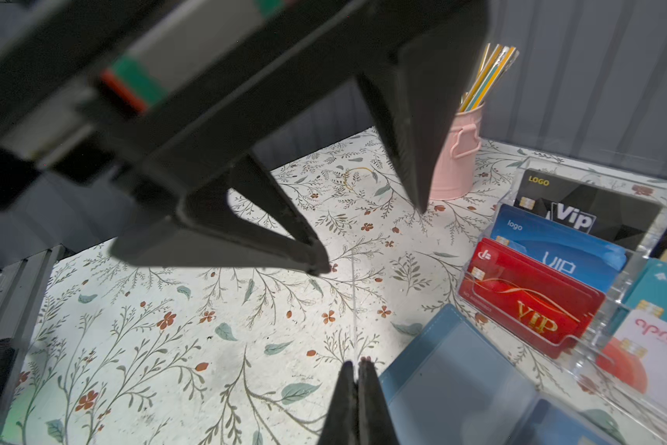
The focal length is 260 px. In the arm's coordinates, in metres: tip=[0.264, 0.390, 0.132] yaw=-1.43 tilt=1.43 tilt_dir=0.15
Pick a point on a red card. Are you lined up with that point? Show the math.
Red card: pixel (536, 301)
Going straight down, the gripper lands at: (356, 376)
Error right in the image ≈ 0.136 m
Error up in the image ≈ 0.088 m
Image right, in the arm's axes = (cos(yaw), sin(yaw)) = (cos(-1.43), sin(-1.43)) = (0.140, -0.990)
Image up, in the arm's axes = (-sin(yaw), cos(yaw)) = (0.990, 0.140)
Move = error right × image right + error up × image up = 0.136 × (0.140, -0.990) + 0.088 × (0.990, 0.140) = (0.106, -0.122) m
Target = tip + move = (0.264, 0.390) + (0.106, -0.122) = (0.370, 0.268) m
Distance to move = √(0.106² + (-0.122)²) = 0.162 m
Lined up (within 0.02 m)? 0.162 ≥ 0.02, so no
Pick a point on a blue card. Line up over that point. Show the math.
Blue card: pixel (586, 258)
Going straight down, the gripper lands at: (356, 376)
Error right in the image ≈ 0.166 m
Error up in the image ≈ 0.096 m
Image right, in the arm's axes = (cos(yaw), sin(yaw)) = (cos(-1.43), sin(-1.43)) = (0.140, -0.990)
Image up, in the arm's axes = (-sin(yaw), cos(yaw)) = (0.990, 0.140)
Move = error right × image right + error up × image up = 0.166 × (0.140, -0.990) + 0.096 × (0.990, 0.140) = (0.118, -0.151) m
Target = tip + move = (0.264, 0.390) + (0.118, -0.151) = (0.382, 0.239) m
Distance to move = √(0.118² + (-0.151)²) = 0.192 m
Already lined up (within 0.02 m)? 0.192 ≥ 0.02, so no
